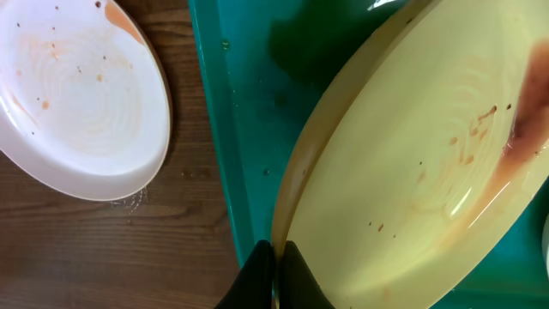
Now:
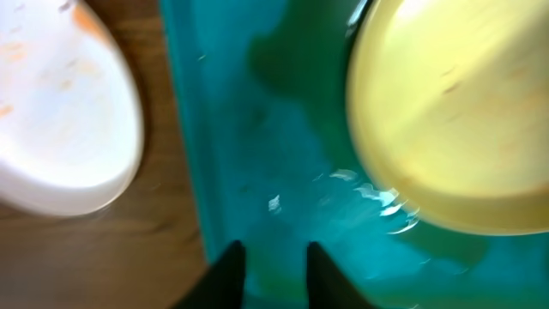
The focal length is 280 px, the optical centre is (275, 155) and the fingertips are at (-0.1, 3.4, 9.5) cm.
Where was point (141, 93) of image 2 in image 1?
[168, 82]
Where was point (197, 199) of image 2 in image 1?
[224, 187]
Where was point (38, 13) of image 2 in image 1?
[74, 11]
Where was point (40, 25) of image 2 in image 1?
[76, 22]
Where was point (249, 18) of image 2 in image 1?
[269, 3]
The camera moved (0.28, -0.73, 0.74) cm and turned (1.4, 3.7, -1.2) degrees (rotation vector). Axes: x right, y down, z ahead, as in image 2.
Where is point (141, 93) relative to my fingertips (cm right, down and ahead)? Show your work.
Match in image 1: (168, 82)
Lens distortion: small
Without the rotation = (168, 82) rotated by (-1.4, -3.7, 1.2) degrees = (149, 85)
Shift in x = 149 − 141 = 8 px, too small to triangulate
Estimated depth ≈ 20.2 cm
Right of the camera = (x − centre x) × depth ÷ focal length = (141 − 275) × 20.2 ÷ 280 = -9.7 cm
Down from the camera = (y − centre y) × depth ÷ focal length = (93 − 155) × 20.2 ÷ 280 = -4.5 cm
From the fingertips = (right, down, depth) − fingertips = (-9.7, -4.5, 20.2) − (-0.1, 3.4, 9.5) = (-9.6, -7.9, 10.7) cm
Between the fingers? no
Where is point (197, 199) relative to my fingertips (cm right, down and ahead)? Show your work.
Match in image 1: (224, 187)
Lens distortion: small
Without the rotation = (224, 187) rotated by (-1.4, -3.7, 1.2) degrees = (204, 193)
Shift in x = 204 − 197 = 7 px, too small to triangulate
Estimated depth ≈ 21.7 cm
Right of the camera = (x − centre x) × depth ÷ focal length = (197 − 275) × 21.7 ÷ 280 = -6.0 cm
Down from the camera = (y − centre y) × depth ÷ focal length = (199 − 155) × 21.7 ÷ 280 = 3.4 cm
From the fingertips = (right, down, depth) − fingertips = (-6.0, 3.4, 21.7) − (-0.1, 3.4, 9.5) = (-5.9, 0.0, 12.2) cm
Between the fingers? no
